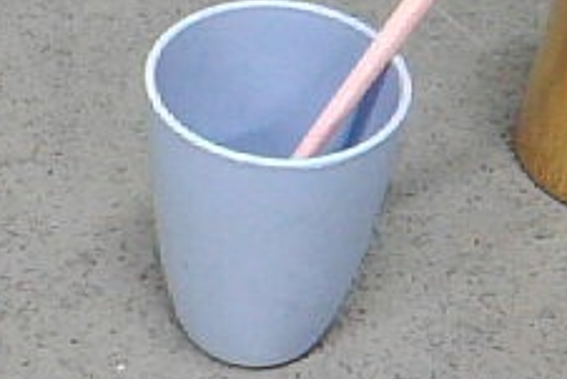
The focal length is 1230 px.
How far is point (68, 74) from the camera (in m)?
0.54
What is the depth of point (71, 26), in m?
0.56
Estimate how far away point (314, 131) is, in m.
0.38
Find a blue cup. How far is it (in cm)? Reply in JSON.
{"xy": [264, 232], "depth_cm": 35.7}
